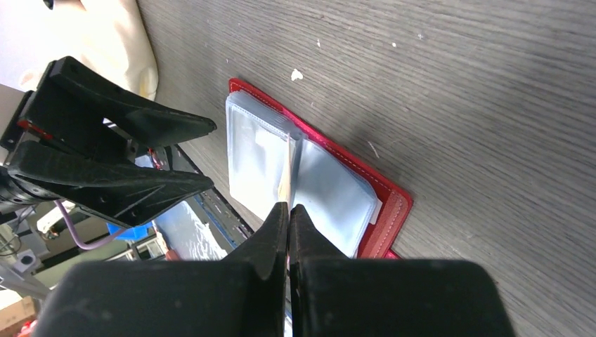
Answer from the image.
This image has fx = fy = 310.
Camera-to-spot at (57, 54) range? 361 millimetres
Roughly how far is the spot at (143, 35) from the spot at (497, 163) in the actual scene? 379 millimetres
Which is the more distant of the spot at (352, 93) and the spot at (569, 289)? The spot at (352, 93)
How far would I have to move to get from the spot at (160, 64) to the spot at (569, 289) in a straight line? 399 millimetres
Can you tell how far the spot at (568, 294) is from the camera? 108 millimetres
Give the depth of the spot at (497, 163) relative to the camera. 111 millimetres
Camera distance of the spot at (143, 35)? 349 millimetres
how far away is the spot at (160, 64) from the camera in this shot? 360 millimetres
